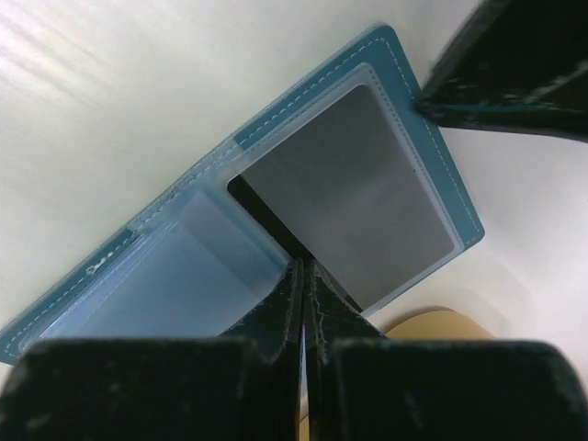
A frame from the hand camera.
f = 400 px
Operator: I need to know if the surface at x=559, y=262 is closer than 30 cm to the camera.
Robot: Yes
Operator: The surface at x=455, y=333 and the surface at x=416, y=38: which one is nearer to the camera?
Robot: surface at x=416, y=38
Operator: From the viewpoint of this shot, is the surface at x=258, y=21 under 20 cm away?
Robot: Yes
Operator: depth from camera for the surface at x=197, y=88
Use centimetres. Round it. Leave out the unit.
Robot: 12
Operator: Which is at a greater distance from the camera, the surface at x=537, y=71 or the surface at x=228, y=98?
Robot: surface at x=228, y=98
